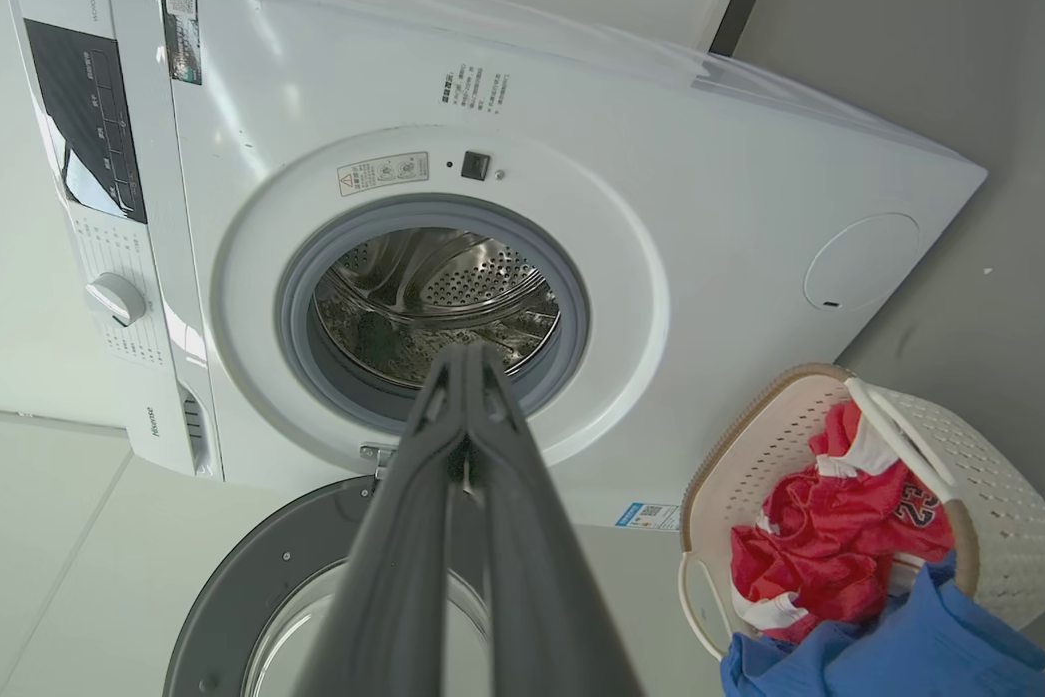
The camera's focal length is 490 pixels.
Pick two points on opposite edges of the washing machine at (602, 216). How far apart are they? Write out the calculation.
Real size ≈ 82.9 cm
Edges: (102, 339), (923, 138)
Size in pixels = √((923 - 102)² + (339 - 138)²) = 845 px
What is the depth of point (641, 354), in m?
0.560
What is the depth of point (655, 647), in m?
0.870
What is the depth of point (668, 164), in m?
0.411
